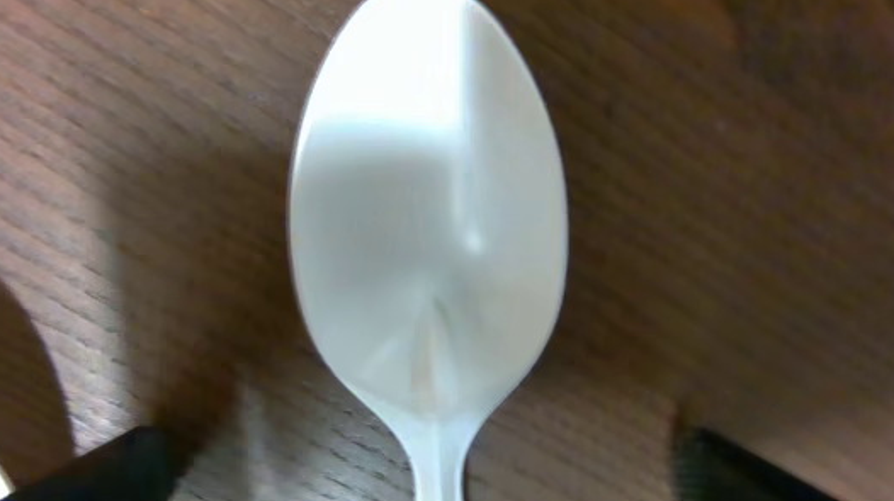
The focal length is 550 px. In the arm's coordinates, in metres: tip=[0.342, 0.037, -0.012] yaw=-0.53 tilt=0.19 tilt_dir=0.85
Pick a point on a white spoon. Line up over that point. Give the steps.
White spoon: at (429, 191)
Where the gripper would land: (410, 457)
Offset right in the picture ≈ 0.001 m
Offset up in the picture ≈ 0.047 m
Picture right, in the arm's axes = (cos(yaw), sin(yaw)) = (cos(-0.53), sin(-0.53)) = (0.863, -0.506)
Picture up, in the arm's axes = (-sin(yaw), cos(yaw)) = (0.506, 0.863)
Move = offset right · picture right + offset up · picture up = 0.001 · (0.863, -0.506) + 0.047 · (0.506, 0.863) = (0.025, 0.040) m
New position = tip + move = (0.342, 0.037) + (0.025, 0.040) = (0.367, 0.077) m
Length of the move = √(0.025² + 0.040²) = 0.047 m
Lined up before the move (within 0.02 m)? 0.047 ≥ 0.02, so no
